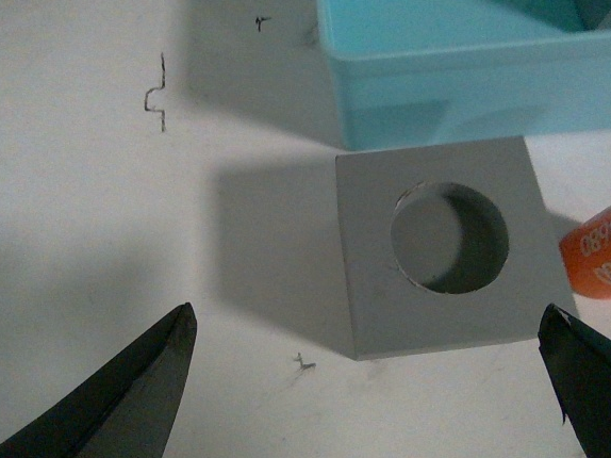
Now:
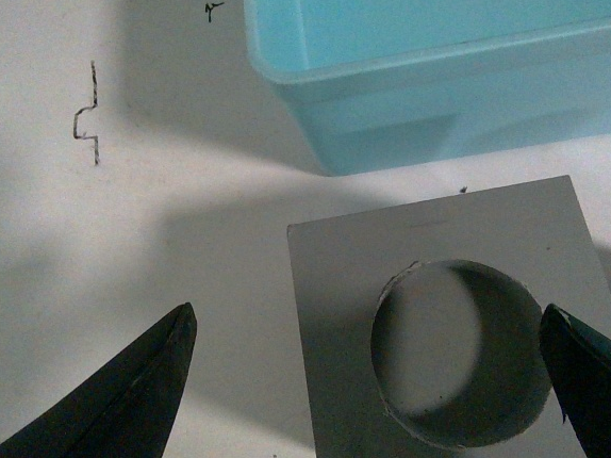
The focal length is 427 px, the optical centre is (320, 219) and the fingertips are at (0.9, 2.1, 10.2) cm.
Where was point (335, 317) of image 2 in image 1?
[367, 212]
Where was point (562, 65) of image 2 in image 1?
[530, 67]
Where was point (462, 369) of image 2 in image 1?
[448, 257]
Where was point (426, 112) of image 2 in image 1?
[429, 95]
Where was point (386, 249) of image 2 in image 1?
[402, 174]
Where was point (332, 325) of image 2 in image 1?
[365, 216]
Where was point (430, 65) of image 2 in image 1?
[439, 57]
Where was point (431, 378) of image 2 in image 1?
[428, 262]
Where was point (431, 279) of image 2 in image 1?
[430, 201]
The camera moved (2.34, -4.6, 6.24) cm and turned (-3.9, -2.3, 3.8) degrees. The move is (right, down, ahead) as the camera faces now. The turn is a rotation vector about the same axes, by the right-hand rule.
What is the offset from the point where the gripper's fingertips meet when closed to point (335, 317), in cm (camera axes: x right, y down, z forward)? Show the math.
Same point in image 1: (367, 212)
Lens distortion: small
Corrected for the turn = (367, 212) rotated by (3.9, 2.3, -3.8) degrees = (383, 179)
Parallax in y = 179 − 317 = -138 px
Pixels from centre = 179 − 219 = -40 px
Depth = (focal length × move down − pixels from centre × move ahead) ÷ parallax = (427 × (-4.6) − (-40) × 6.24) ÷ (-138) = (-1964.2 − (-249.6)) ÷ (-138) = -1714.6 ÷ (-138) = 12.4 cm
Right of the camera = (x − centre x) × depth ÷ focal length = (335 − 320) × 12.4 ÷ 427 = 0.4 cm
Down from the camera = (y − centre y) × depth ÷ focal length = (317 − 219) × 12.4 ÷ 427 = 2.8 cm
Offset = (right, down, depth) − fingertips = (0.4, 2.8, 12.4) − (0.9, 2.1, 10.2) = (-0.5, 0.7, 2.2) cm
Between the fingers? no
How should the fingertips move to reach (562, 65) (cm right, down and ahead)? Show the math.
Same point in image 1: (530, 67)
Lens distortion: small
Corrected for the turn = (530, 67) rotated by (3.9, 2.3, -3.8) degrees = (546, 15)
Parallax in y = 15 − 65 = -50 px
Pixels from centre = 15 − 219 = -204 px
Depth = (focal length × move down − pixels from centre × move ahead) ÷ parallax = (427 × (-4.6) − (-204) × 6.24) ÷ (-50) = (-1964.2 − (-1272.96)) ÷ (-50) = -691.24 ÷ (-50) = 13.8 cm
Right of the camera = (x − centre x) × depth ÷ focal length = (562 − 320) × 13.8 ÷ 427 = 7.8 cm
Down from the camera = (y − centre y) × depth ÷ focal length = (65 − 219) × 13.8 ÷ 427 = -5.0 cm
Offset = (right, down, depth) − fingertips = (7.8, -5.0, 13.8) − (0.9, 2.1, 10.2) = (6.9, -7.1, 3.6) cm
Between the fingers? no
